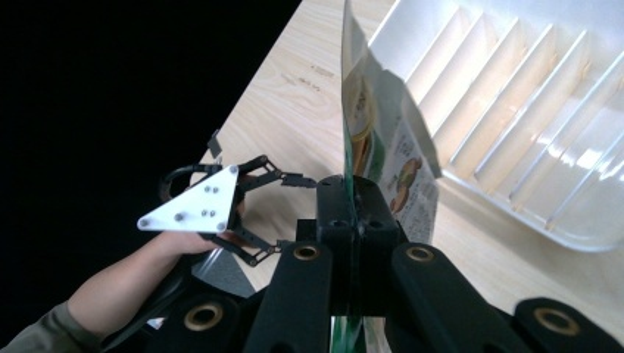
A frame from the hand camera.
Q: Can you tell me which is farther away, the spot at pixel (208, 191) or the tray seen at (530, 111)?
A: I think the spot at pixel (208, 191).
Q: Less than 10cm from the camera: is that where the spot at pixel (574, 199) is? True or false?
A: False.
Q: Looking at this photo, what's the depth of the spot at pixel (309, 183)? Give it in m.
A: Depth: 0.362m.
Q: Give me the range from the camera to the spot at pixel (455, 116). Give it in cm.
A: It's 28.5cm away.
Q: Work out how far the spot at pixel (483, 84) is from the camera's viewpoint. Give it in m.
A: Roughly 0.291m.
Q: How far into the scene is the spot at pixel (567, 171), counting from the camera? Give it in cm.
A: It's about 25.2cm away.
